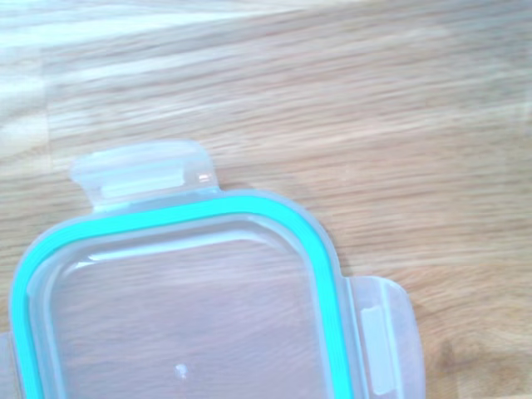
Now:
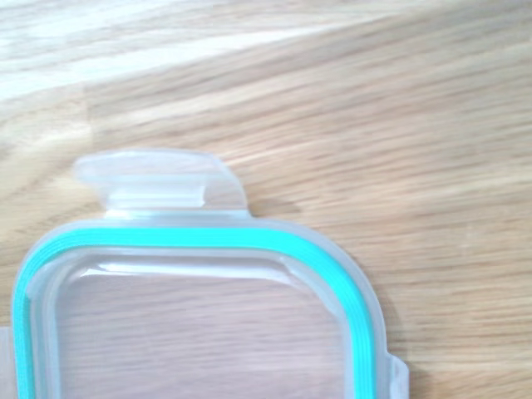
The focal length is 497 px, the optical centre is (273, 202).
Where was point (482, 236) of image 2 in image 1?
[358, 173]
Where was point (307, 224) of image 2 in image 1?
[229, 164]
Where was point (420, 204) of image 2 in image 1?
[315, 150]
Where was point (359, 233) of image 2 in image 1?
[270, 171]
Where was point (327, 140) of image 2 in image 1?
[247, 99]
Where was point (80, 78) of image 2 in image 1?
[38, 40]
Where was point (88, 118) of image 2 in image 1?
[42, 74]
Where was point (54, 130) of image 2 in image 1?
[10, 82]
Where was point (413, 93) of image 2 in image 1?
[311, 66]
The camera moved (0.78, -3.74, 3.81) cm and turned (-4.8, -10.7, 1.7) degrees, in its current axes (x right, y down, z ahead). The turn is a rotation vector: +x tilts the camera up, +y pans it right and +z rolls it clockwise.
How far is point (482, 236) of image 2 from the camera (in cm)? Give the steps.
Same point in image 1: (358, 173)
Lens distortion: small
Corrected for the turn = (358, 173) rotated by (4.8, 10.7, -1.7) degrees = (458, 124)
Parallax in y = 124 - 236 = -112 px
Pixels from centre = 124 - 202 = -78 px
Depth = (focal length * move down - pixels from centre * move ahead) / parallax = (497 * (-3.74) - (-78) * 3.81) / (-112) = (-1858.78 - (-297.18)) / (-112) = -1561.6 / (-112) = 13.9 cm
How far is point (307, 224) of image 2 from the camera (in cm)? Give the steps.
Same point in image 1: (229, 164)
Lens distortion: small
Corrected for the turn = (229, 164) rotated by (4.8, 10.7, -1.7) degrees = (320, 122)
Parallax in y = 122 - 224 = -102 px
Pixels from centre = 122 - 202 = -80 px
Depth = (focal length * move down - pixels from centre * move ahead) / parallax = (497 * (-3.74) - (-80) * 3.81) / (-102) = (-1858.78 - (-304.8)) / (-102) = -1553.98 / (-102) = 15.2 cm
